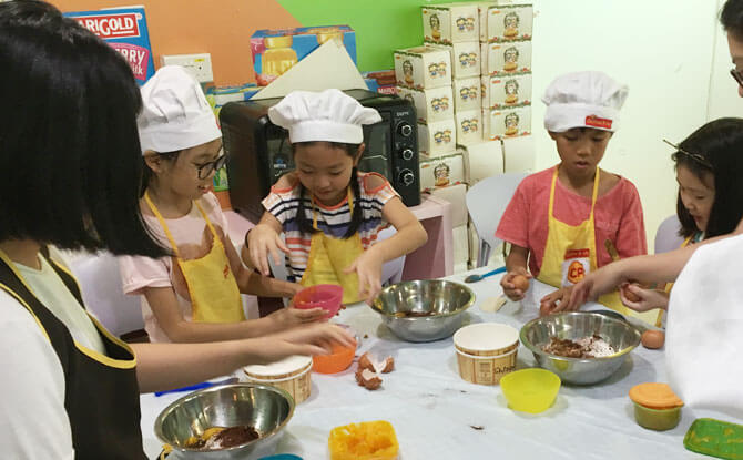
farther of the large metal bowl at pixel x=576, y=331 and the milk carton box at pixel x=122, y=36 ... the milk carton box
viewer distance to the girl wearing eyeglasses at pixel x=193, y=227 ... 2.17 m
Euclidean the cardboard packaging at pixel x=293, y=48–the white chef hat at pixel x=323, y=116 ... 0.74 m
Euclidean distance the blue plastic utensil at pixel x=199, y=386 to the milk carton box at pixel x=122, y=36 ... 1.30 m
